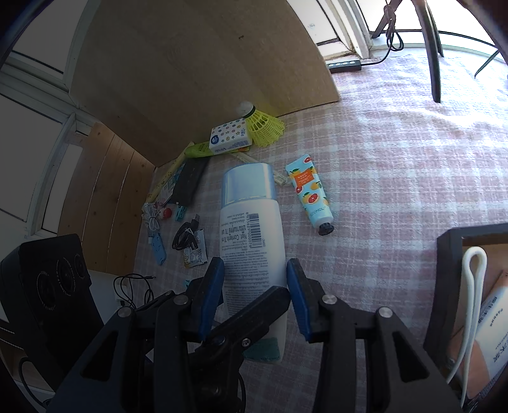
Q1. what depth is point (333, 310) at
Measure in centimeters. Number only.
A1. 6.7

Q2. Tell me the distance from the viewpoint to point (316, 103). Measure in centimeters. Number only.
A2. 24.5

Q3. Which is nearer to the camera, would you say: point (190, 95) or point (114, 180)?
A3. point (190, 95)

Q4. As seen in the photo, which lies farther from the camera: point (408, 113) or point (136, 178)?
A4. point (136, 178)

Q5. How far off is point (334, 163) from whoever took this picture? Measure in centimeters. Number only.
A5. 21.3

